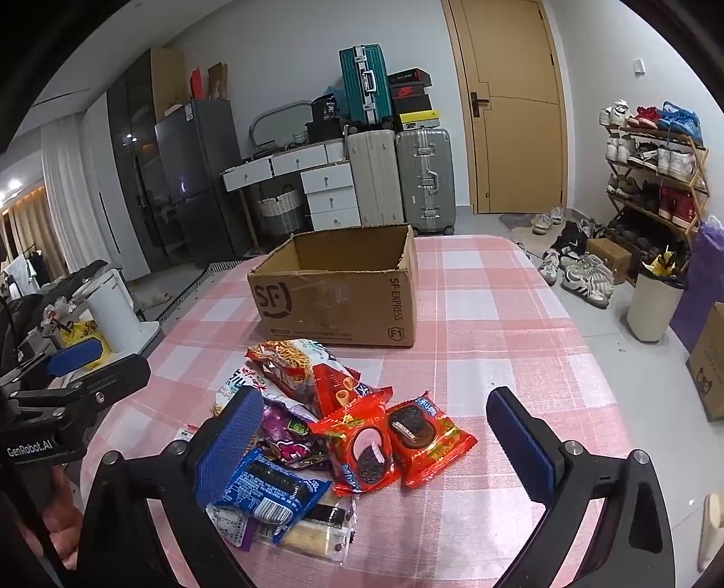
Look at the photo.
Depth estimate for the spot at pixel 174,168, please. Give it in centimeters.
Somewhere near 200 cm.

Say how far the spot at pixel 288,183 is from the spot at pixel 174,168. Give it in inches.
That's roughly 51 in.

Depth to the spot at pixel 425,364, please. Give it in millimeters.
The camera is 326 mm from the spot at pixel 425,364.

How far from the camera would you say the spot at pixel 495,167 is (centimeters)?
That's 262 cm.

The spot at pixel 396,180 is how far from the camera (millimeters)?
The spot at pixel 396,180 sits about 2115 mm away.

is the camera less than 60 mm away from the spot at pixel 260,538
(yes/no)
No.

